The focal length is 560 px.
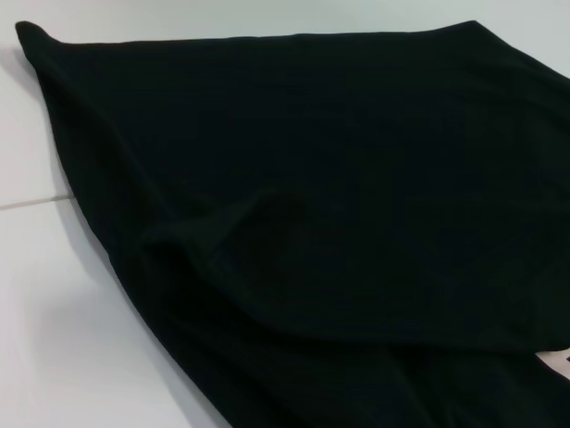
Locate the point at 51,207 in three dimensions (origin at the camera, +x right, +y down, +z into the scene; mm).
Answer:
(-125, -3, 302)

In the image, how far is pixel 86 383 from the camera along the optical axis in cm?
22.7

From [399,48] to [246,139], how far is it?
239 millimetres

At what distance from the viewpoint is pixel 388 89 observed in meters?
0.476

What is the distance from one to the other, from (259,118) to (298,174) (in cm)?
6.6

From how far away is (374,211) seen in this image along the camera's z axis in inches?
13.71

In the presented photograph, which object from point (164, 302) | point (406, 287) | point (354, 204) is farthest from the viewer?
point (354, 204)

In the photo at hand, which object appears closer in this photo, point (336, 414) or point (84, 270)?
point (336, 414)

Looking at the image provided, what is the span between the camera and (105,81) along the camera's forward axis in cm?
40.6

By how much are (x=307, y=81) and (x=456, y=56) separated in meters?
0.181

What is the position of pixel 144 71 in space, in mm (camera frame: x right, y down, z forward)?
(-106, -108, 429)

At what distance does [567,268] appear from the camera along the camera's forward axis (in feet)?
1.118

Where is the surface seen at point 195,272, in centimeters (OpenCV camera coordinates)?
(-4.2, 2.8, 26.8)

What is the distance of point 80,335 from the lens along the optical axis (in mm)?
243

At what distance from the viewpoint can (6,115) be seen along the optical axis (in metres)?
0.360

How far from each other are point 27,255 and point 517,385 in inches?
9.44

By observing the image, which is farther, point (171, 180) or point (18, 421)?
point (171, 180)

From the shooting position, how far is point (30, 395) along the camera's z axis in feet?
0.717

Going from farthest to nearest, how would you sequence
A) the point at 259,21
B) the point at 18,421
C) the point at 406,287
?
the point at 259,21 > the point at 406,287 > the point at 18,421

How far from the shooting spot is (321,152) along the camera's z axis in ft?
1.283

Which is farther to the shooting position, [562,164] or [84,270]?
[562,164]

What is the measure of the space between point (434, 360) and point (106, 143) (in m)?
0.224

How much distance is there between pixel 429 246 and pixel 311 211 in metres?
0.072
